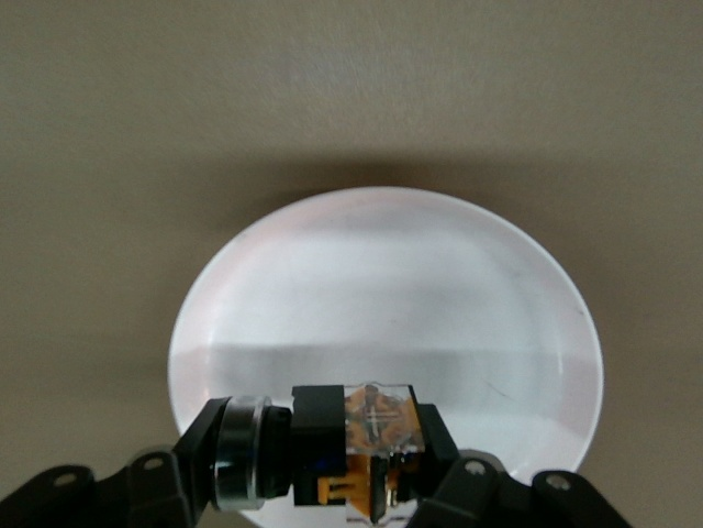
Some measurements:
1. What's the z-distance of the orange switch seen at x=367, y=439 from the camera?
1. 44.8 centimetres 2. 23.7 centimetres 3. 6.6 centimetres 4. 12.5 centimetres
4. 12.5 centimetres
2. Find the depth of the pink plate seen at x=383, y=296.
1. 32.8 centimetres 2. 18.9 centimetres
2. 18.9 centimetres
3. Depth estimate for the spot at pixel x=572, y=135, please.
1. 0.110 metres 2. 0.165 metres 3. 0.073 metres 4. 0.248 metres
2. 0.165 metres
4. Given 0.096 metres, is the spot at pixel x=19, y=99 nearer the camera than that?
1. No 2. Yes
1. No
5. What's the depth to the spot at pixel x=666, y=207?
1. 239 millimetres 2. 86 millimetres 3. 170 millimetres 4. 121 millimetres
3. 170 millimetres
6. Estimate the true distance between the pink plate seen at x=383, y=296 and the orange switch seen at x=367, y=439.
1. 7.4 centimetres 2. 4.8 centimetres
1. 7.4 centimetres
